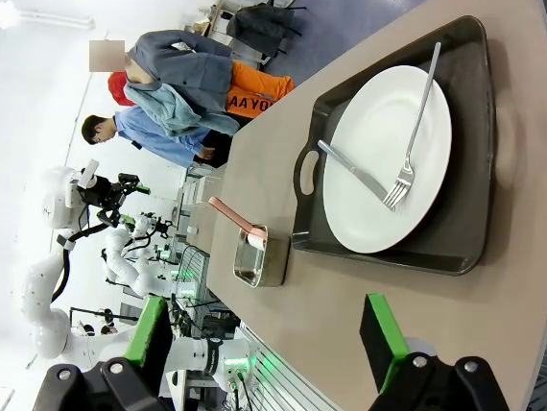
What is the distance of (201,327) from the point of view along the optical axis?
2146mm

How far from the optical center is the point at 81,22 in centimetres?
371.4

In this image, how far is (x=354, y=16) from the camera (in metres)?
2.163

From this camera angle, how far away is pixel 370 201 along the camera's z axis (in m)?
0.461

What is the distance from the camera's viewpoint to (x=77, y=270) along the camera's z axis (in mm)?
4309

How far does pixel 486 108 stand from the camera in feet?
1.026

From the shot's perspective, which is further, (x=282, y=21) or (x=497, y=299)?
(x=282, y=21)

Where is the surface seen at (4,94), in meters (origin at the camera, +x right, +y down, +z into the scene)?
(-3.599, -1.501, 3.487)

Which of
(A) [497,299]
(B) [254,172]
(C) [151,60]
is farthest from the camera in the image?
(C) [151,60]

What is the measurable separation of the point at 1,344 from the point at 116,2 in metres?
5.169

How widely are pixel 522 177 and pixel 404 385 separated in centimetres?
27.8

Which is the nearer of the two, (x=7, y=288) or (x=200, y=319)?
(x=200, y=319)

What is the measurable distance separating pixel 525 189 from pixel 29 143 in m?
5.028

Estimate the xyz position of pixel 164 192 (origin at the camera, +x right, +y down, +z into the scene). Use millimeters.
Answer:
(-1539, -186, 4759)

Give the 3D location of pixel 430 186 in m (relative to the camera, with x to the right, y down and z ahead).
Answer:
(0.172, -0.021, 0.354)

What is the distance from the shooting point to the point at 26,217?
3891 millimetres

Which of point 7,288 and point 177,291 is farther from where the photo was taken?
point 7,288

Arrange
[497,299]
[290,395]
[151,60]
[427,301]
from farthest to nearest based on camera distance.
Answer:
1. [151,60]
2. [290,395]
3. [427,301]
4. [497,299]

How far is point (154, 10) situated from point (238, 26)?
166.5 cm

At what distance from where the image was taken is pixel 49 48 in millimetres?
3680

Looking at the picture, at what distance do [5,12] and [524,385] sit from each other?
219.38 inches

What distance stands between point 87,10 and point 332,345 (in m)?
4.906

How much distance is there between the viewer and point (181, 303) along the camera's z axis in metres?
2.202
